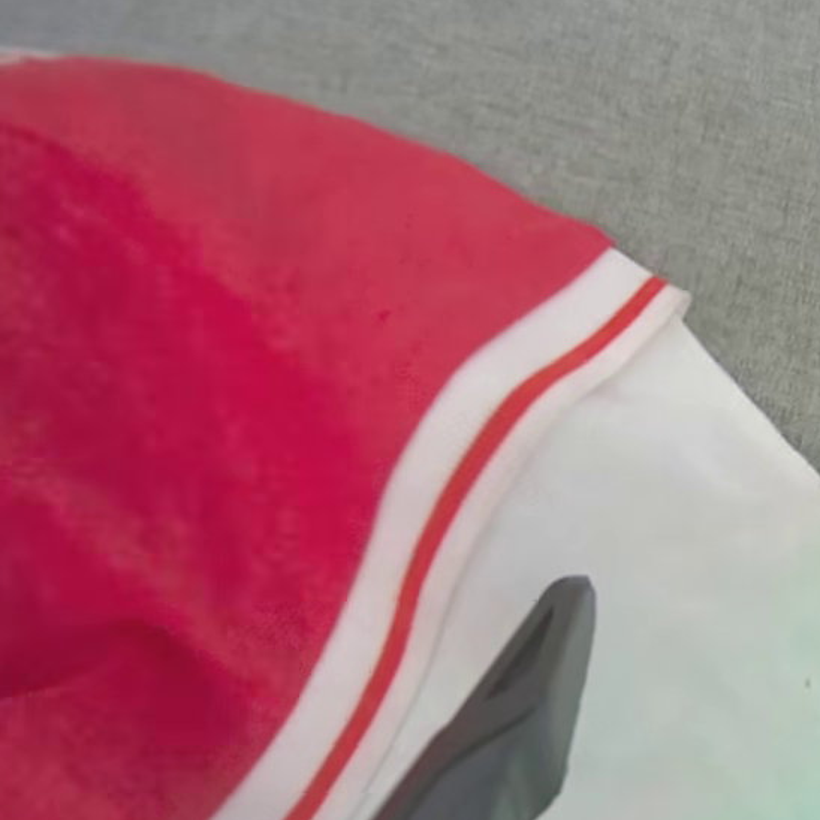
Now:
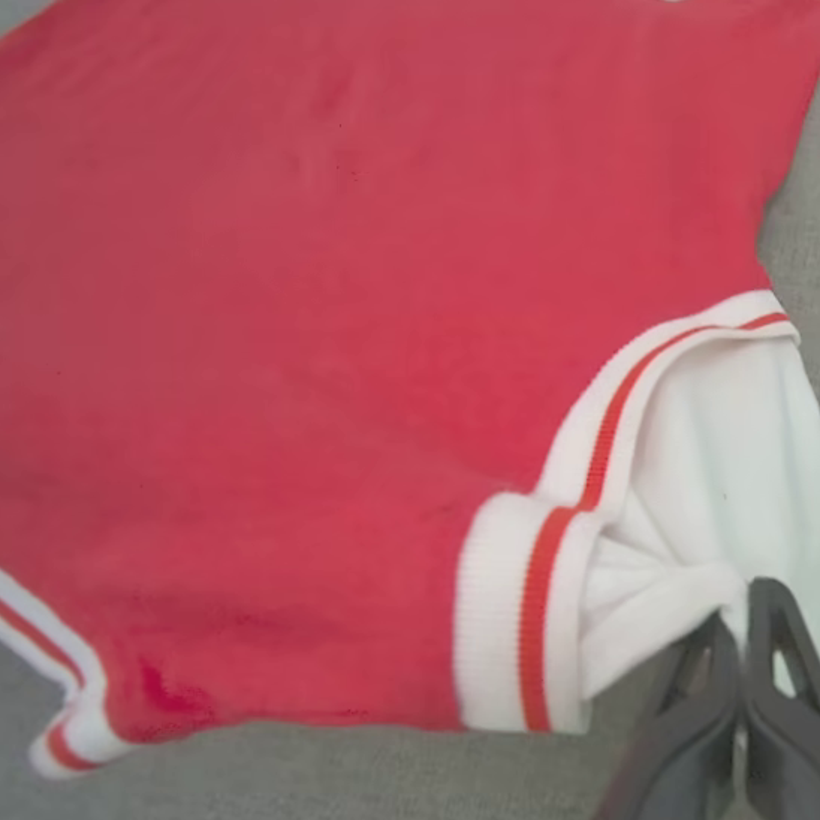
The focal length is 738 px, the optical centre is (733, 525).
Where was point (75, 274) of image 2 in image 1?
out of view
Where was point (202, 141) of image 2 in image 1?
out of view
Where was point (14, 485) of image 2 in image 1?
out of view
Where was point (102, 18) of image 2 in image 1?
out of view
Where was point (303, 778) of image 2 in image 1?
out of view
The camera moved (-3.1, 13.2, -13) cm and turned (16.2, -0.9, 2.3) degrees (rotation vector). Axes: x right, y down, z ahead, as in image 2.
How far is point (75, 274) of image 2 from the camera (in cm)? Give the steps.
In image 1: out of view, so can't triangulate
Depth by eye ≈ 22.3 cm
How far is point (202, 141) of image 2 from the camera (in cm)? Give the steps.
In image 1: out of view, so can't triangulate
Depth by eye ≈ 25.4 cm
